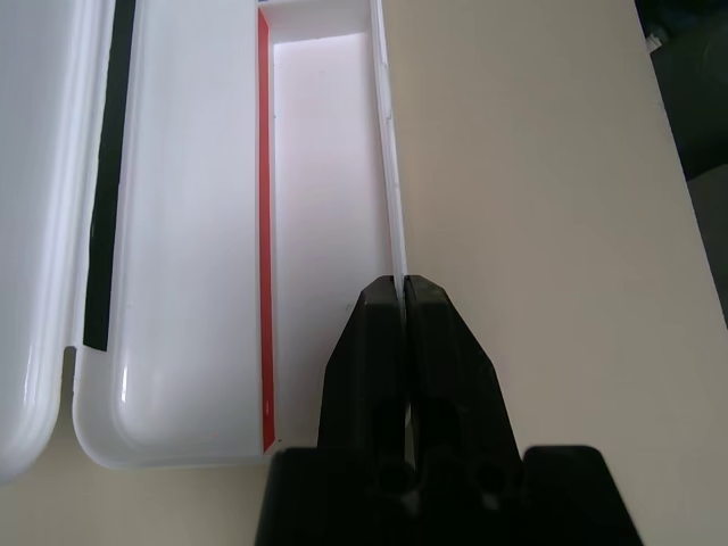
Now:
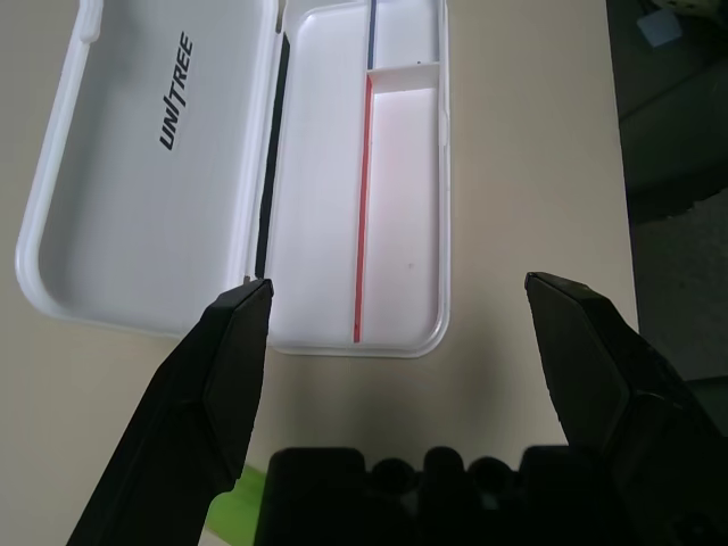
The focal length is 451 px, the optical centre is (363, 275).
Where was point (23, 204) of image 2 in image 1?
out of view
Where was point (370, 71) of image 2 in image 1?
[263, 3]
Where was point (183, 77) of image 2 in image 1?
out of view
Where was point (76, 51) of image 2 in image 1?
out of view
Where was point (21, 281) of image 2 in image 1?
out of view
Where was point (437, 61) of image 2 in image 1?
out of view
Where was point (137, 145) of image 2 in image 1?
out of view
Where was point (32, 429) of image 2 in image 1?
out of view
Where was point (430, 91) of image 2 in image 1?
[358, 38]
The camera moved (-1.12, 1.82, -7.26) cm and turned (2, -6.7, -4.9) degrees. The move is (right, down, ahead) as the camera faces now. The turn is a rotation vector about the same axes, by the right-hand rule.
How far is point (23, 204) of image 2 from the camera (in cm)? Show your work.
Match in image 1: out of view, so can't triangulate
Estimated depth ~ 24.4 cm
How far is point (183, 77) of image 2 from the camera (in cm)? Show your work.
Match in image 1: out of view, so can't triangulate
Estimated depth ~ 18.5 cm
